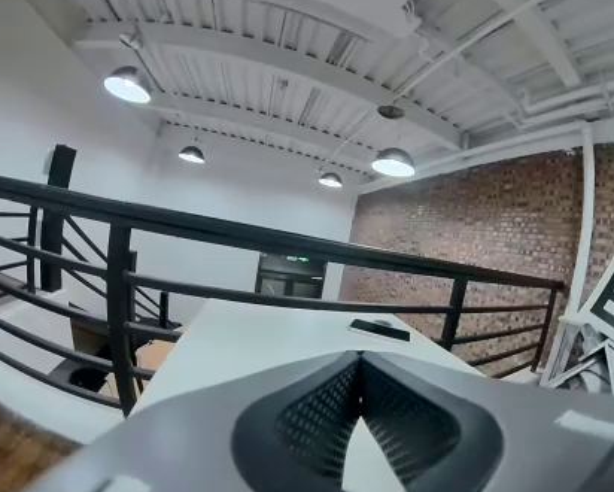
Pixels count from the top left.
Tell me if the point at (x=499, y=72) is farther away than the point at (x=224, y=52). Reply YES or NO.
NO

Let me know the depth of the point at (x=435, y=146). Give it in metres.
That's 3.40 m.

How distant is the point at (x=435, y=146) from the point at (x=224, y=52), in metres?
Straight line: 3.57 m.

